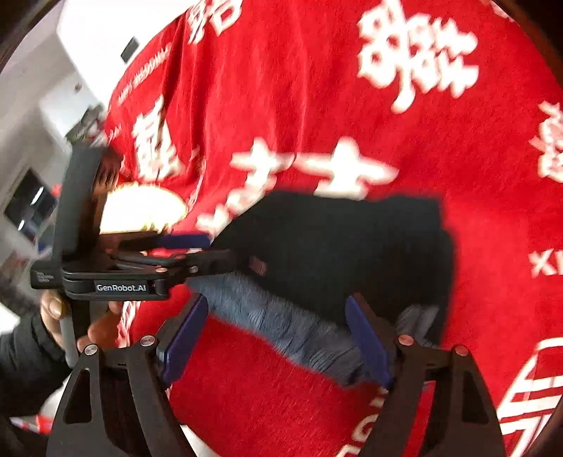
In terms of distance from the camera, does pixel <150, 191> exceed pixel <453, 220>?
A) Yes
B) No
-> A)
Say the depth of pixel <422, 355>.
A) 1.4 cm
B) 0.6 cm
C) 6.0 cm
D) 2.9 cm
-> C)
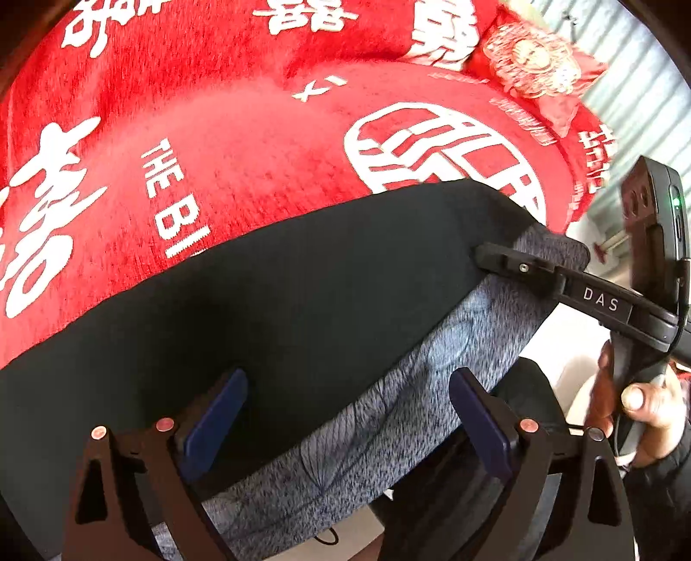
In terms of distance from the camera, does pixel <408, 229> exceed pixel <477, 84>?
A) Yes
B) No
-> B)
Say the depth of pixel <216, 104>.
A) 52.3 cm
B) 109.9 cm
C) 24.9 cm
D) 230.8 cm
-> C)
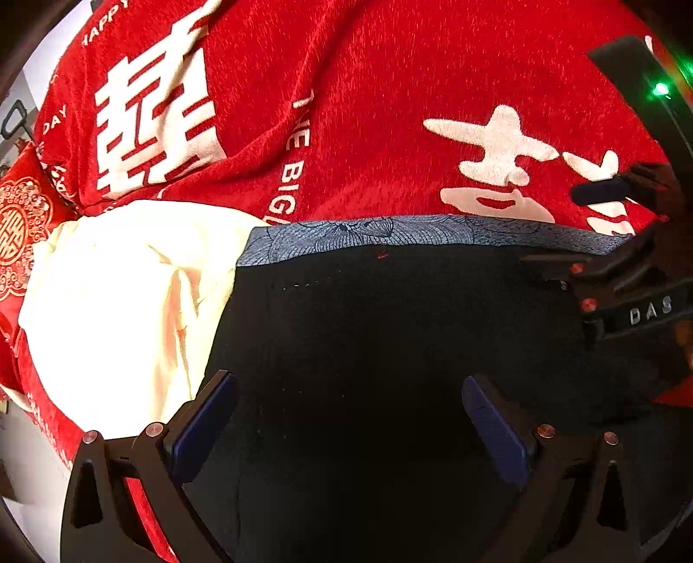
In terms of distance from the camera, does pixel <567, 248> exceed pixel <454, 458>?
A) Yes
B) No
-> A)
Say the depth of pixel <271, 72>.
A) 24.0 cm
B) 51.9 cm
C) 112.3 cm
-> A)
